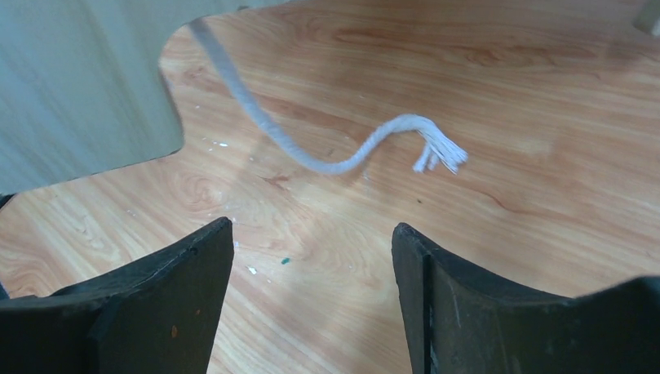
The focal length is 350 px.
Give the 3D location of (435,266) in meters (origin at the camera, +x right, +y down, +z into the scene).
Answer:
(0.028, 0.021, 0.094)

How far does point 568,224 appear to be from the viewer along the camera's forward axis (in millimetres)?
192

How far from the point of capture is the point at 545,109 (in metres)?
0.230

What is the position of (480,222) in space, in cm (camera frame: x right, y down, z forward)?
(8.9, 2.1, 20.9)

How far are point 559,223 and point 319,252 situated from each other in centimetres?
14.2

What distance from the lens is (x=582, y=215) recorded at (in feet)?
0.631

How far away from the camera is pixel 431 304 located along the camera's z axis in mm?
95

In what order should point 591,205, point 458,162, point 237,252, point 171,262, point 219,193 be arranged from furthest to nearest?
point 219,193 > point 237,252 > point 458,162 > point 591,205 > point 171,262

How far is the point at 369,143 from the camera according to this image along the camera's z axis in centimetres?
26.1

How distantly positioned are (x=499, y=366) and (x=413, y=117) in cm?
21.5

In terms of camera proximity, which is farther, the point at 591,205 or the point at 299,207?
the point at 299,207

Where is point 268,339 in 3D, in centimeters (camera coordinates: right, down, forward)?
(-3.8, 9.4, 21.5)

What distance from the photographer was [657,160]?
7.62 inches

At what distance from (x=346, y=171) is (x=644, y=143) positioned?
0.178 meters

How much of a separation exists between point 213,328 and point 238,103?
25.1 cm

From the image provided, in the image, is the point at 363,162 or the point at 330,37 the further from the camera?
the point at 330,37

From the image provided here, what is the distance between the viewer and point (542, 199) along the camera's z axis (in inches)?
8.00

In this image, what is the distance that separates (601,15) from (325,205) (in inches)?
9.45

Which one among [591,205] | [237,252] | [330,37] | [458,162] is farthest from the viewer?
[330,37]

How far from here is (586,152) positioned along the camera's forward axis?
0.683 feet

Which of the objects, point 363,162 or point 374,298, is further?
point 363,162

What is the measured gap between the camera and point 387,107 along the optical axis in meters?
0.273

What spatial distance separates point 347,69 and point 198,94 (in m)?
0.162
